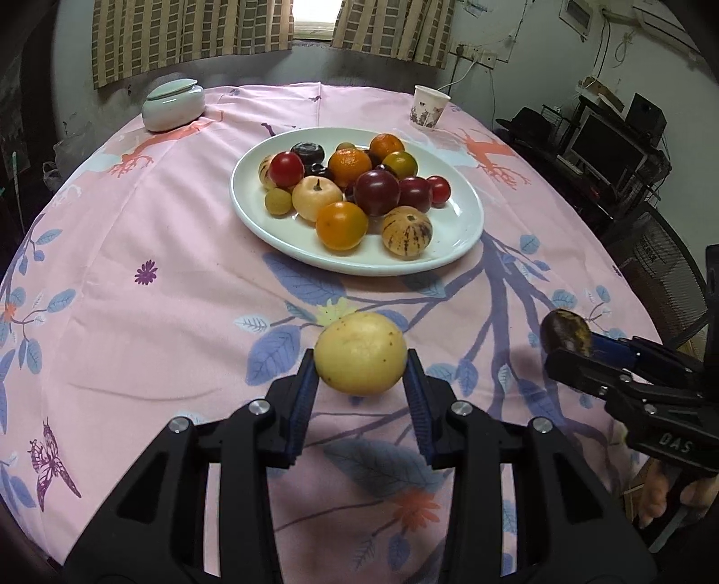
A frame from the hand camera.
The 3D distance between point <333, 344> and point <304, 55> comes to 121 centimetres.
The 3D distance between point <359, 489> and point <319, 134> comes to 37 centimetres.
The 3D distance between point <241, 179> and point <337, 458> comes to 25 centimetres.
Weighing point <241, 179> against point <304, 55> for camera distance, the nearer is point <241, 179>.
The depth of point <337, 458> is 13 centimetres.
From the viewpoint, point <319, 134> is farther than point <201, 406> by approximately 18 centimetres.
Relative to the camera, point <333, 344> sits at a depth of 10 centimetres.
